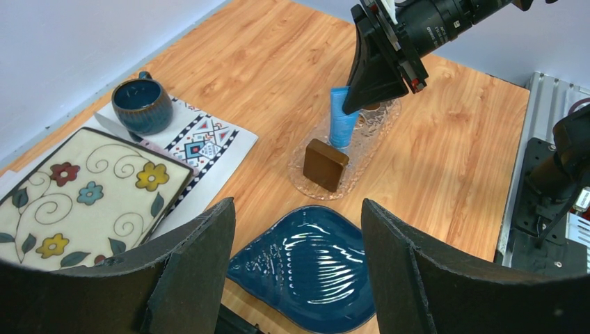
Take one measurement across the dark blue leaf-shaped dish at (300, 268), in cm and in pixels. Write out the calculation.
Physical size ~ 14.6 cm
Opposite edges: (284, 314), (347, 219)
Size in the image = sqrt((347 - 284)**2 + (314 - 219)**2) = 114 px
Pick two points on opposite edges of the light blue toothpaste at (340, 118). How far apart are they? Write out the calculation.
Physical size ~ 3.3 cm
Opposite edges: (331, 118), (356, 119)
Size in the image = sqrt((356 - 331)**2 + (119 - 118)**2) = 25 px
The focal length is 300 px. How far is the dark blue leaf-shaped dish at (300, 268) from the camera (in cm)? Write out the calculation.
Distance = focal length * physical size / size in the image = 300 * 14.6 / 114 = 38.4 cm
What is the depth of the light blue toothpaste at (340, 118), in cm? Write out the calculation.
Distance = focal length * physical size / size in the image = 300 * 3.3 / 25 = 39.6 cm
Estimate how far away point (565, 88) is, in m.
0.63
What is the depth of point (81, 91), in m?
0.55
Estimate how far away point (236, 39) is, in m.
0.66
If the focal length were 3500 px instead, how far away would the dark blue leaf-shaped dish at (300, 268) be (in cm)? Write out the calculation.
Distance = focal length * physical size / size in the image = 3500 * 14.6 / 114 = 448.2 cm
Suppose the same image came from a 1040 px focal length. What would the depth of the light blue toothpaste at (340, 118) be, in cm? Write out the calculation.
Distance = focal length * physical size / size in the image = 1040 * 3.3 / 25 = 137.3 cm
